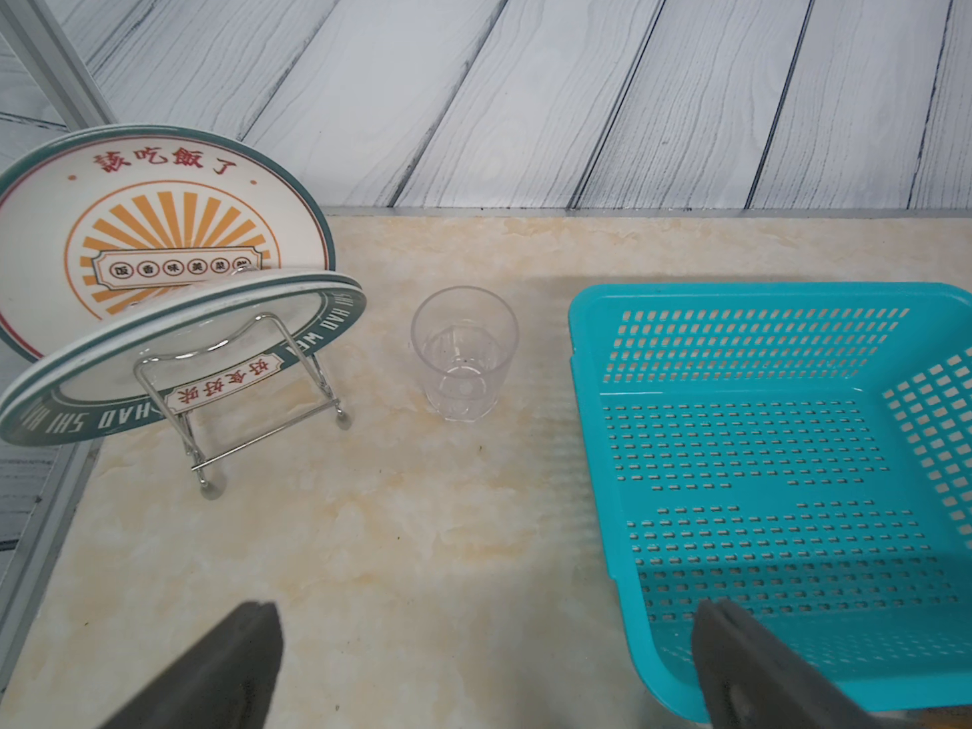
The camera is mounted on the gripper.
In this image, how far are the gripper's fingertips from the green-rimmed plate at (131, 211)? Answer: Close to 297 millimeters.
Left or right of the gripper: the turquoise basket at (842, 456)? Answer: I'd say right.
How much approach distance remains between the fingertips and the turquoise basket? Answer: 253 millimeters ahead.
